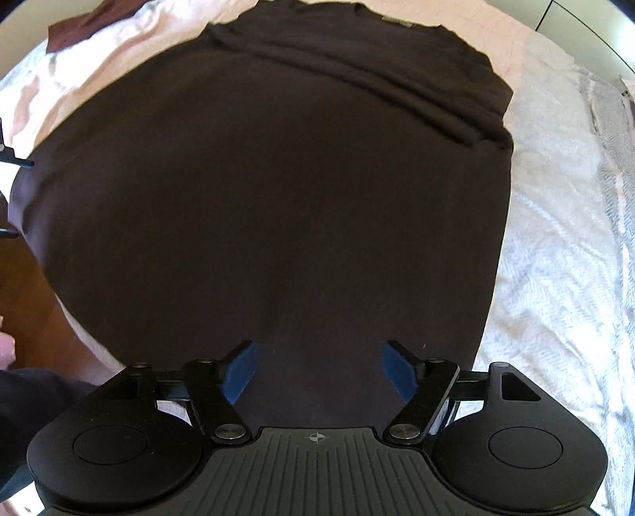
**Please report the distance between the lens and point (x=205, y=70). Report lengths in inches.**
11.8 in

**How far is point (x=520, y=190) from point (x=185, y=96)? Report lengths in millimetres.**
410 mm

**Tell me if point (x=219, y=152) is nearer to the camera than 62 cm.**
yes

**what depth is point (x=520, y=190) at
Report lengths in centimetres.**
27.3 cm

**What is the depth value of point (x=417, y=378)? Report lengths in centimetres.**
8.9 cm

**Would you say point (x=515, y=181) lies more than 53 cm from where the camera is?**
no

